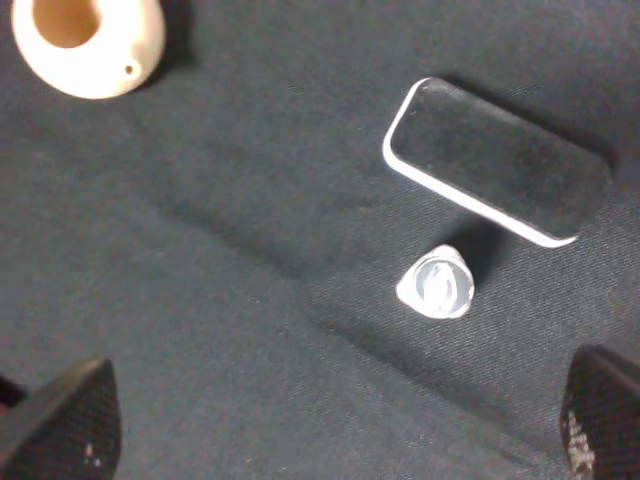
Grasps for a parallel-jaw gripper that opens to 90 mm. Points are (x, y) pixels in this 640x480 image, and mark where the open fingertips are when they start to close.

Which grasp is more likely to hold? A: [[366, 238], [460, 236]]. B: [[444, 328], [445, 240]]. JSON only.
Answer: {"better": "B", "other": "slips"}

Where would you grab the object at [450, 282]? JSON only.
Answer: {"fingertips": [[392, 282], [487, 285]]}

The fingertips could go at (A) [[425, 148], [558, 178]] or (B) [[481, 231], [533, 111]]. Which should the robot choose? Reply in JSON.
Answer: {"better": "B", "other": "too_narrow"}

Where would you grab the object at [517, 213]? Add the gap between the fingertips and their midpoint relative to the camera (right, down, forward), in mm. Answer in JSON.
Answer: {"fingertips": [[458, 221], [523, 103]], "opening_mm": 82, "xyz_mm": [107, -46, 381]}

